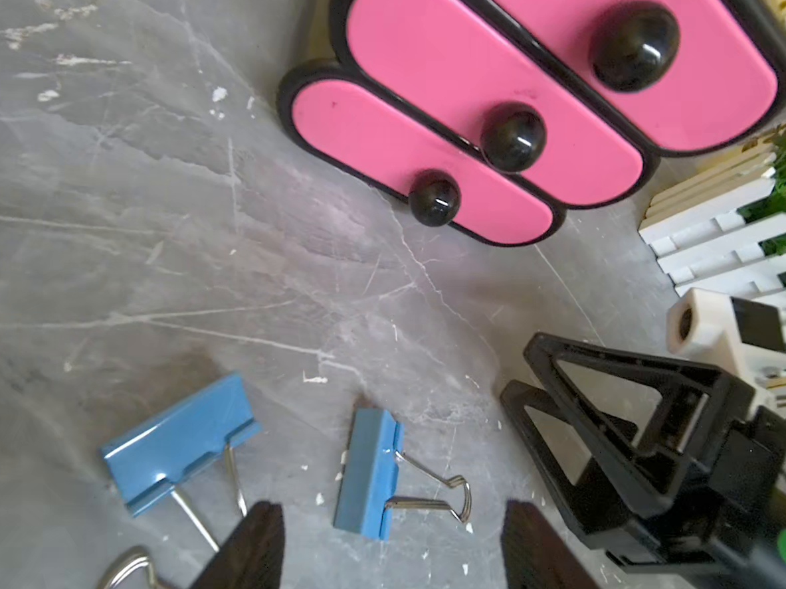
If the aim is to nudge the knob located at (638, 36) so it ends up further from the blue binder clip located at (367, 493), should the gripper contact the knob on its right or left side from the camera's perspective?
left

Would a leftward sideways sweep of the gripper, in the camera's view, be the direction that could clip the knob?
no

